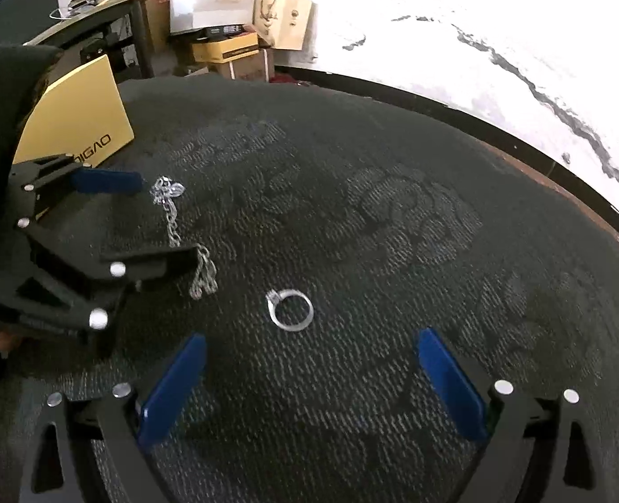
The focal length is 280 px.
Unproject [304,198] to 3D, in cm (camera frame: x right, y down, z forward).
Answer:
(-0.3, -3.4, 17.4)

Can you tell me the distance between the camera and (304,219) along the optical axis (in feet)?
0.535

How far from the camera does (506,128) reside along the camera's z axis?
970 mm

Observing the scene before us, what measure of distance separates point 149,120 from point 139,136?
4.5 cm

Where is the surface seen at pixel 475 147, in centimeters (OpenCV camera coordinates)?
(16.6, -10.6, 22.3)

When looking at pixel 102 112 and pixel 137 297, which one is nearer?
pixel 137 297

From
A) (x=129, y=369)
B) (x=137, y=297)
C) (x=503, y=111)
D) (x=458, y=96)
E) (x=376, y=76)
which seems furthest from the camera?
(x=376, y=76)

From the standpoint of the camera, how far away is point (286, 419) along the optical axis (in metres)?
0.098

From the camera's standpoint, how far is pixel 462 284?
13.4 cm

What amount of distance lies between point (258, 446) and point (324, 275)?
8.9 centimetres

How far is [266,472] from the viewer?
0.273 feet

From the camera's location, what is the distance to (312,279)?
0.139 metres

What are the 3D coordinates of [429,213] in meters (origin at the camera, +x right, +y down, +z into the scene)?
(0.079, -0.025, 0.166)

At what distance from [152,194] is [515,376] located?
0.877ft

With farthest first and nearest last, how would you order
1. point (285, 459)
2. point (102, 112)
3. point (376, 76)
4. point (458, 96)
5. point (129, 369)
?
point (376, 76)
point (458, 96)
point (102, 112)
point (129, 369)
point (285, 459)

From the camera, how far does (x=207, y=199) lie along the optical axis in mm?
178

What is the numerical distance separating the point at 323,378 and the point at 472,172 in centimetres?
20.1

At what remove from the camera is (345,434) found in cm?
9.3

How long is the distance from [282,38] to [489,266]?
5.005 feet

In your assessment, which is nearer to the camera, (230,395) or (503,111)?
(230,395)

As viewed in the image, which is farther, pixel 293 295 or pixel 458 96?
pixel 458 96

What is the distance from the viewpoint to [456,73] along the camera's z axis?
943 millimetres

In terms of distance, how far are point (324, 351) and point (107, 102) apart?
0.290 metres
